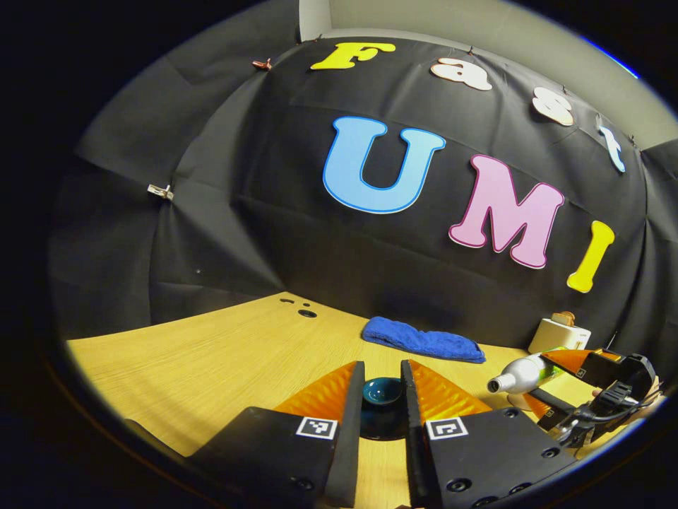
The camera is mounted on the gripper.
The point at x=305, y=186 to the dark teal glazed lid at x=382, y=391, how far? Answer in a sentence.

In the real scene, the point at x=305, y=186 and the dark teal glazed lid at x=382, y=391 are separated by 24.7 inches, point to point.

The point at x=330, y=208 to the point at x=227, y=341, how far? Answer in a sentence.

In the real scene, the point at x=330, y=208 and the point at x=227, y=341 are separated by 18.4 inches, point to point.

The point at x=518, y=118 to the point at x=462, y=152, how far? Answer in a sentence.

In the real scene, the point at x=518, y=118 and the point at x=462, y=152 are separated by 13.2 inches, point to point.

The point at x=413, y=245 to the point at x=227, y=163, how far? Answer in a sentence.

In the real scene, the point at x=413, y=245 and the point at x=227, y=163 are separated by 25.4 inches, point to point.

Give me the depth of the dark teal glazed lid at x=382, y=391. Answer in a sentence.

The depth of the dark teal glazed lid at x=382, y=391 is 4.1 inches.

